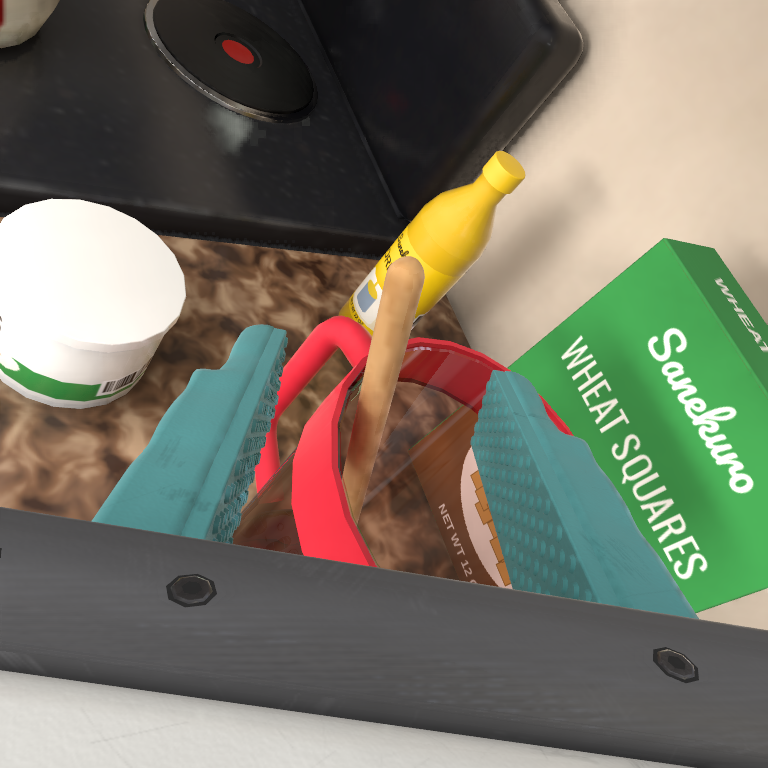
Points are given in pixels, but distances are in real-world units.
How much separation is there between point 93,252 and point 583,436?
12.74 inches

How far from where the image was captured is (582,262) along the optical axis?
0.592 metres

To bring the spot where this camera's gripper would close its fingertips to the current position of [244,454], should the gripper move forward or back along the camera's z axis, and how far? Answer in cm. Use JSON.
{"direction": "back", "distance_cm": 6.0}

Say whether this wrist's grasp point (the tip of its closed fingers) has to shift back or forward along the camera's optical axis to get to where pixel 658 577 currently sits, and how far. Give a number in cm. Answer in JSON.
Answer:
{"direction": "back", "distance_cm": 8.1}

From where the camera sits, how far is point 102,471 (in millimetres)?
419

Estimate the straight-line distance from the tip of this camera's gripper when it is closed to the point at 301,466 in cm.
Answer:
8.1

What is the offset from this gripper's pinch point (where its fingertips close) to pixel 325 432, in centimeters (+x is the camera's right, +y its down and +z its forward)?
(-2.1, 1.6, 5.9)

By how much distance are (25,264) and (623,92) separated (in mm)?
470

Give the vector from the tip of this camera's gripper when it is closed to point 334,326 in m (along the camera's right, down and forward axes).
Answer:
(-0.024, -0.030, 0.145)

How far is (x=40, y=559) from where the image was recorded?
66 mm

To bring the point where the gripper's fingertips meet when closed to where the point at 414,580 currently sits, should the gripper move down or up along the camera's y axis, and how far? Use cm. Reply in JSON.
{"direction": "down", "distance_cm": 2.0}

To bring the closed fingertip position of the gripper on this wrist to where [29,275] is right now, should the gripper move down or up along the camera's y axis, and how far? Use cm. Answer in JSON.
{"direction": "up", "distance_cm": 6.2}

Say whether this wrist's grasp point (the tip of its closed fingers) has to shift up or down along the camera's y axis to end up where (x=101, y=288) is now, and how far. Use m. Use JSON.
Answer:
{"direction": "up", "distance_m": 0.057}

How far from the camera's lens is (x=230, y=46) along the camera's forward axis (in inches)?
28.36

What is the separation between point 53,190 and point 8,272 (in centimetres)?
16.0

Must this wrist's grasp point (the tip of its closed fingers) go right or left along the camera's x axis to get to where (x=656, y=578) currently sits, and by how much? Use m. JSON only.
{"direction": "right", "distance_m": 0.042}

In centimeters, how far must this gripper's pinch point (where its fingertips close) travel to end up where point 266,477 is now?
22.7

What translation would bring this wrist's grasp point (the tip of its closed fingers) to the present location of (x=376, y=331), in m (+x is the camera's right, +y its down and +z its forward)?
(-0.002, -0.020, 0.046)

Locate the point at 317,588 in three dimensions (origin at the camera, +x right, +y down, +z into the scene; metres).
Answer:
(-0.007, 0.021, 0.070)

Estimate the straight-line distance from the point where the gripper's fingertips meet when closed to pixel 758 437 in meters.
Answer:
0.254
